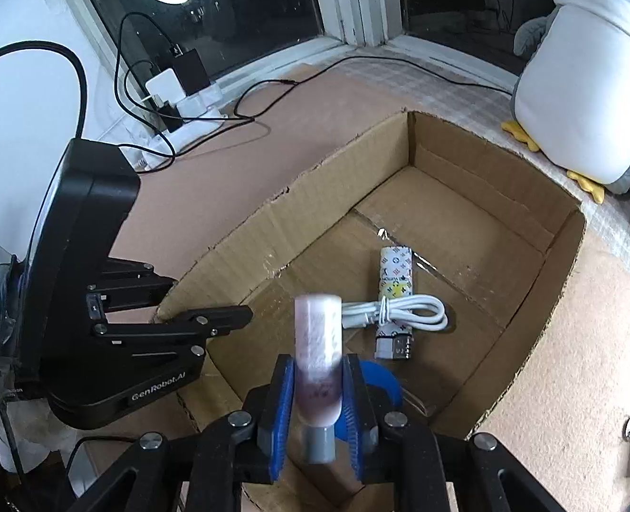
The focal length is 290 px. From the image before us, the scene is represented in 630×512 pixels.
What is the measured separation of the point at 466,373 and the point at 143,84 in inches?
19.82

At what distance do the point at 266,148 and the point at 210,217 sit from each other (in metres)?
0.107

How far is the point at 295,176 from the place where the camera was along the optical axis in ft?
0.941

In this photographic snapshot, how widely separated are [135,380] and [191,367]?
0.032 meters

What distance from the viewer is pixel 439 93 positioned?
13.45 inches

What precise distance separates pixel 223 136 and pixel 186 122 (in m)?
0.061

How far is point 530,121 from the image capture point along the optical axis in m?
0.241

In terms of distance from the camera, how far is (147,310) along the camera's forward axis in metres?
0.243

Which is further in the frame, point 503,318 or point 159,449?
point 503,318

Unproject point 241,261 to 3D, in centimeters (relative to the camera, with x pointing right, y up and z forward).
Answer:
(-5.0, -0.3, 19.6)

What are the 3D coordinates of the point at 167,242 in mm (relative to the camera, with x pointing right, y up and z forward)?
(-155, 17, 281)

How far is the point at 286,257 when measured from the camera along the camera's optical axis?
226 millimetres

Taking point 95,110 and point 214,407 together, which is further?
point 95,110

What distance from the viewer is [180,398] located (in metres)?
0.127

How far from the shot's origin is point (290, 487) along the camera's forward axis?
126 millimetres

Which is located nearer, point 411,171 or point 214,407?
point 214,407

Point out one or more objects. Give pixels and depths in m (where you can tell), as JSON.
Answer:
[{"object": "open cardboard box", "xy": [482, 171], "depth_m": 0.202}, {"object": "pinkish-purple tube", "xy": [319, 352], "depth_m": 0.111}, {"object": "coiled white USB cable", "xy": [402, 311]}, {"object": "round blue disc", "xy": [385, 381]}, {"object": "patterned white stick", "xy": [394, 266], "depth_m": 0.198}]

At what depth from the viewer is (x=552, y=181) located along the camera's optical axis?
151 millimetres
